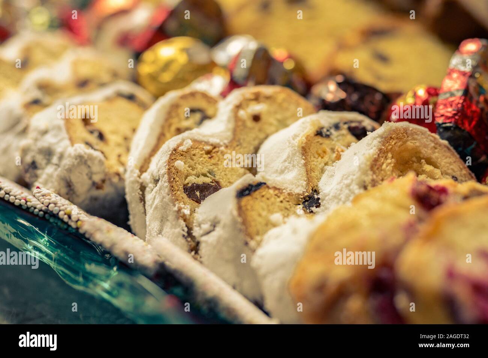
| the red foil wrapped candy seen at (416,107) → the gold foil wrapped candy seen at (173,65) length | 12.4 cm |
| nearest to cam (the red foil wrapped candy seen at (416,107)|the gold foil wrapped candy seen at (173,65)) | The red foil wrapped candy |
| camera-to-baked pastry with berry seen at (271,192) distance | 19.0 cm |
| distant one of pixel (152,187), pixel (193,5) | Pixel (193,5) |
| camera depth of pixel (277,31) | 32.7 cm |
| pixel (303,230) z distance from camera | 16.8 cm |
